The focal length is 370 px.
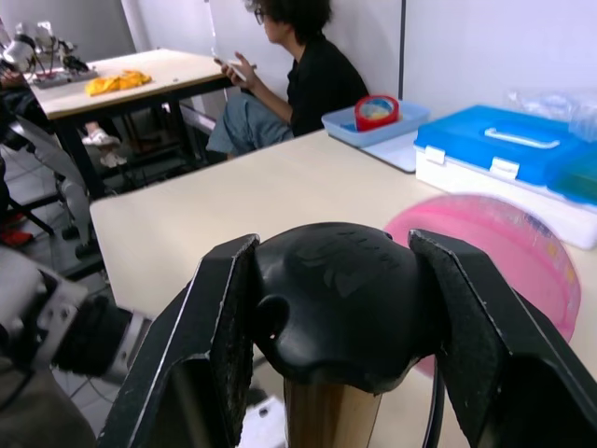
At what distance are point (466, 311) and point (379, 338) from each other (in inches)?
0.67

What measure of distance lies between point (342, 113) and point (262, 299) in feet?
2.98

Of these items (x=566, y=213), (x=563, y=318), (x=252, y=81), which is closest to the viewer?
(x=563, y=318)

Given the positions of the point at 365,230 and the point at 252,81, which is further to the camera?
the point at 252,81

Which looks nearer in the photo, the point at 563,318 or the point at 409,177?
the point at 563,318

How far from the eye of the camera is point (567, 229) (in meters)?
0.49

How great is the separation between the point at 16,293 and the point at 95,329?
2.44 inches

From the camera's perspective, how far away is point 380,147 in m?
0.81

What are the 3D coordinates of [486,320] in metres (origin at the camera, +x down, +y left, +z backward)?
(0.016, -0.032, -0.061)

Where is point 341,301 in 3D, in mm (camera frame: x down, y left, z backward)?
(15, -8, -71)

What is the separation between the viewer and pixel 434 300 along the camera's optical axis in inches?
3.08

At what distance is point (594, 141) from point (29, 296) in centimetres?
70.6

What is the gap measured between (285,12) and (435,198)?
47.16 inches

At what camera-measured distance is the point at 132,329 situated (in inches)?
11.81

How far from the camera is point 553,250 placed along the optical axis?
276 mm

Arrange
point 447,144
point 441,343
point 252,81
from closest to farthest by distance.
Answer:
point 441,343
point 447,144
point 252,81

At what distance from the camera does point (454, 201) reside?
0.31 metres

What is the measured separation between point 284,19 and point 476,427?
1.45m

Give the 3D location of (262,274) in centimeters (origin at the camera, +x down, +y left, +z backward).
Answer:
(1.1, 0.8, -8.0)

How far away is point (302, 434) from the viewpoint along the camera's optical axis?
9.9cm

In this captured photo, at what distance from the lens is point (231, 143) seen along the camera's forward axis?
153.8 centimetres

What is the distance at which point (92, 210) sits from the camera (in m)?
0.73
